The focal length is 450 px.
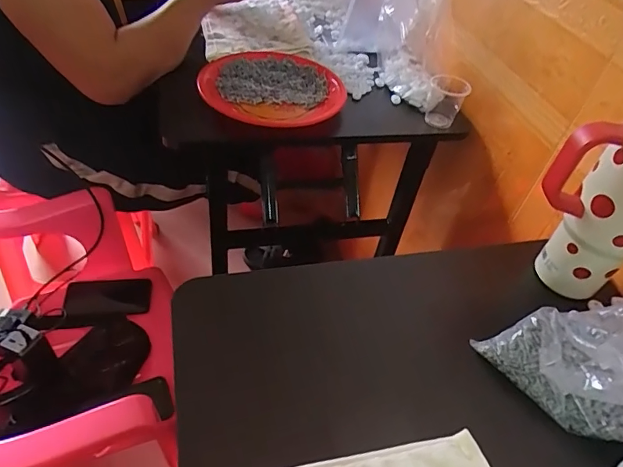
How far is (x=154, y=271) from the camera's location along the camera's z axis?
101.6 centimetres

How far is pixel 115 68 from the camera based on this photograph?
722mm

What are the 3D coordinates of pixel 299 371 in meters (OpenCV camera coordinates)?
(-0.014, 0.160, 0.524)

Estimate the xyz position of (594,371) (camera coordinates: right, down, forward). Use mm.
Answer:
(216, 105, 345)

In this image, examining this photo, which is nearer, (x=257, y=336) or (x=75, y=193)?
(x=257, y=336)

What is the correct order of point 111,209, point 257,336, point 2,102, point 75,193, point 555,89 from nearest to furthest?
point 257,336, point 555,89, point 2,102, point 75,193, point 111,209

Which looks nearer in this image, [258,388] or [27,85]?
[258,388]

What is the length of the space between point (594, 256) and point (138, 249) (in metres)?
0.946

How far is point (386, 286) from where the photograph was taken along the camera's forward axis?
49.1cm

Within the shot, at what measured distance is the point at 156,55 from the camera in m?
0.802

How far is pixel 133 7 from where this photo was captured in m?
1.246

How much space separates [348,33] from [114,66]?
434 mm

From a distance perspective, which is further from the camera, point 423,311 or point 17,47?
point 17,47

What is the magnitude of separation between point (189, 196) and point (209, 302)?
2.049ft

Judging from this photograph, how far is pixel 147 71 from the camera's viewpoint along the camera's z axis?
0.740 meters

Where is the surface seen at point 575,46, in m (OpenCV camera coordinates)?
(0.342, -0.242, 0.586)

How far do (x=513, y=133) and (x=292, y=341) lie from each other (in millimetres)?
471

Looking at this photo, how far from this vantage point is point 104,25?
2.294 ft

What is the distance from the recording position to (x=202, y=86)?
734mm

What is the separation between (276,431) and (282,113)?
470mm

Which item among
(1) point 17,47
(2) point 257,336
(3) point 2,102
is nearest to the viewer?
(2) point 257,336

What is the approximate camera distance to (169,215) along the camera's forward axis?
5.119 feet

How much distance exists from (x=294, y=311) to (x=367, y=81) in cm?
52.3
